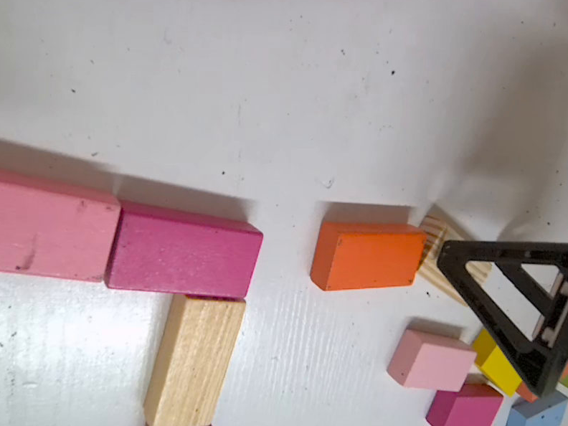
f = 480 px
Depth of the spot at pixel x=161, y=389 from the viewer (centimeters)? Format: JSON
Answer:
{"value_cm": 20.3}
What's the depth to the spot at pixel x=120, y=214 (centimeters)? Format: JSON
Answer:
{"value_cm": 16.9}
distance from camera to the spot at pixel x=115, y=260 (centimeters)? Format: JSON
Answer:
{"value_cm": 17.1}
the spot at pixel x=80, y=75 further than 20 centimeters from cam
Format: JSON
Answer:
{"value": false}
